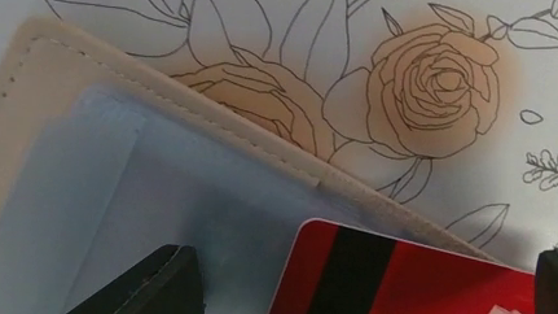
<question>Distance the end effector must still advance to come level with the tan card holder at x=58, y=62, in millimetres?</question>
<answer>20 mm along the approach axis.</answer>
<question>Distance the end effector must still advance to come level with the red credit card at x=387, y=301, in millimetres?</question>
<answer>9 mm along the approach axis.</answer>
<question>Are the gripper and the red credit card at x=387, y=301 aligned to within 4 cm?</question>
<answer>yep</answer>
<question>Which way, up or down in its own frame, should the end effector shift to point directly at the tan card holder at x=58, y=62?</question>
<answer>Move up.</answer>
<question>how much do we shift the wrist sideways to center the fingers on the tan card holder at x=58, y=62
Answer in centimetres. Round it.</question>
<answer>Should be 6 cm to the left.</answer>
